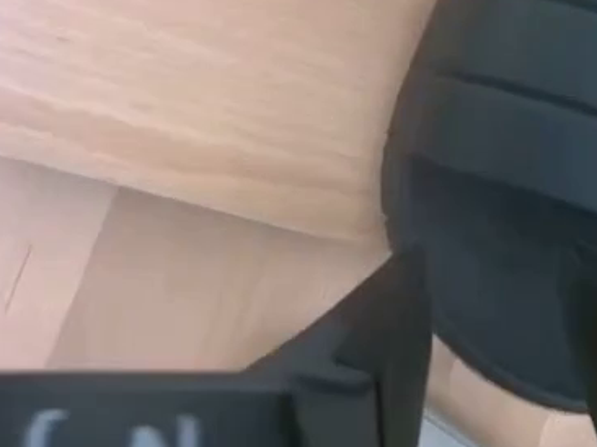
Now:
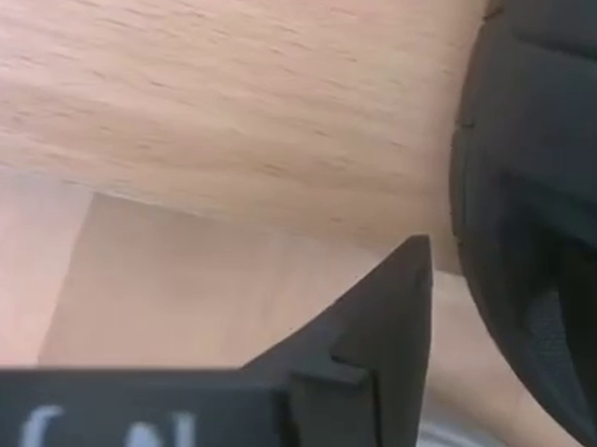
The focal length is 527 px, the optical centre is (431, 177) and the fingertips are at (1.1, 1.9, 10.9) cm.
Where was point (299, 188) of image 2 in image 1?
[270, 187]
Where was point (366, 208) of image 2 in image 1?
[321, 201]
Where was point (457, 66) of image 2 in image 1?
[388, 103]
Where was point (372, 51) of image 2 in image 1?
[326, 91]
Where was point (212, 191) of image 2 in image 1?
[207, 188]
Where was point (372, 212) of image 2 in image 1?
[326, 206]
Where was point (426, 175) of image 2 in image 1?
[364, 178]
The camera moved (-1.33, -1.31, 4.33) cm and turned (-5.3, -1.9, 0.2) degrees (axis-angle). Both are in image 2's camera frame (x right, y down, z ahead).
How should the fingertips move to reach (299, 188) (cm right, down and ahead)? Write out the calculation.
Match in image 1: (270, 187)
Lens distortion: small
Corrected for the turn = (270, 187) rotated by (5.3, 1.9, -0.2) degrees = (289, 139)
Disparity in y = 139 - 188 = -49 px
Pixels from centre = 139 - 177 = -38 px
Depth = (focal length × move down - pixels from centre × move ahead) / disparity = (527 × (-1.31) - (-38) × 4.33) / (-49) = (-690.37 - (-164.54)) / (-49) = -525.83 / (-49) = 10.7 cm
Right of the camera = (x - centre x) × depth / focal length = (299 - 431) × 10.7 / 527 = -2.7 cm
Down from the camera = (y - centre y) × depth / focal length = (188 - 177) × 10.7 / 527 = 0.2 cm
Offset = (right, down, depth) - fingertips = (-2.7, 0.2, 10.7) - (1.1, 1.9, 10.9) = (-3.8, -1.7, -0.2) cm
Between the fingers? maybe
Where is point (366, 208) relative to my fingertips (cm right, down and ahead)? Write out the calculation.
Match in image 1: (321, 201)
Lens distortion: small
Corrected for the turn = (321, 201) rotated by (5.3, 1.9, -0.2) degrees = (339, 153)
Disparity in y = 153 - 208 = -55 px
Pixels from centre = 153 - 177 = -24 px
Depth = (focal length × move down - pixels from centre × move ahead) / disparity = (527 × (-1.31) - (-24) × 4.33) / (-55) = (-690.37 - (-103.92)) / (-55) = -586.45 / (-55) = 10.7 cm
Right of the camera = (x - centre x) × depth / focal length = (366 - 431) × 10.7 / 527 = -1.3 cm
Down from the camera = (y - centre y) × depth / focal length = (208 - 177) × 10.7 / 527 = 0.6 cm
Offset = (right, down, depth) - fingertips = (-1.3, 0.6, 10.7) - (1.1, 1.9, 10.9) = (-2.4, -1.3, -0.2) cm
Between the fingers? maybe
